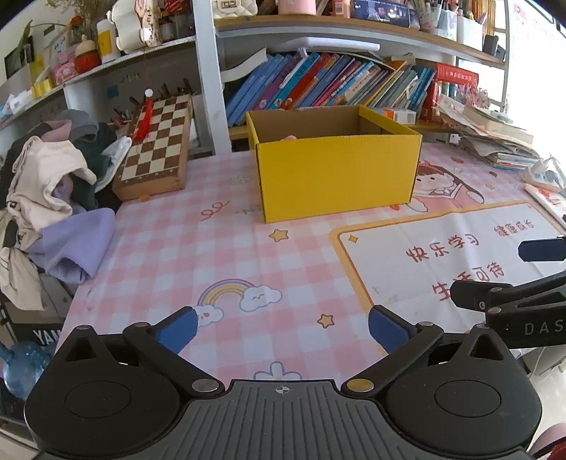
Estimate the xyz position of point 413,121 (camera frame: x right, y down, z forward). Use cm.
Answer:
(37.7, -35.9, 64.5)

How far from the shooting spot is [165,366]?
0.217 feet

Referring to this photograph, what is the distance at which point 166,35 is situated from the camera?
44.4 cm

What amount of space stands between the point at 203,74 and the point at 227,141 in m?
0.176

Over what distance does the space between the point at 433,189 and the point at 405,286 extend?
0.861 ft

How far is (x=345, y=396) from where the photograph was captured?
0.186 ft

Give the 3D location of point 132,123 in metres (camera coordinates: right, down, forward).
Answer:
(-0.359, -0.286, 0.506)

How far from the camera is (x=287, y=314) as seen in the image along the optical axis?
256mm

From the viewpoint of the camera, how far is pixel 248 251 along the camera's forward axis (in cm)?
33.0

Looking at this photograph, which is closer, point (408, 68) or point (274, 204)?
point (274, 204)

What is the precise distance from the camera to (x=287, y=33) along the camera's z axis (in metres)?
0.628

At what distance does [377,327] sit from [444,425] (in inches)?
3.28

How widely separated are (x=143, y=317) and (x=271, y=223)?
212 millimetres

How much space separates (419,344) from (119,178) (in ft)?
1.769

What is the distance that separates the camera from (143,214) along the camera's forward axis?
16.47 inches

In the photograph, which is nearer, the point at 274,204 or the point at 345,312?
the point at 345,312

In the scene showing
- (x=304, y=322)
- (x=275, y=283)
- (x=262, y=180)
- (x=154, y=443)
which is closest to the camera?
(x=154, y=443)

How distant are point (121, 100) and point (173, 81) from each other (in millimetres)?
204

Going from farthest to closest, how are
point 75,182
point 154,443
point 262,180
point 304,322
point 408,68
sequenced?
point 408,68 > point 75,182 > point 262,180 > point 304,322 > point 154,443

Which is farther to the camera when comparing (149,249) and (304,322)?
(149,249)

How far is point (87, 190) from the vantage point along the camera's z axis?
0.370m

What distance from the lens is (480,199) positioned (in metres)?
0.408

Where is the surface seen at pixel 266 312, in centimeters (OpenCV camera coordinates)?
(-1.7, 6.9, 25.9)
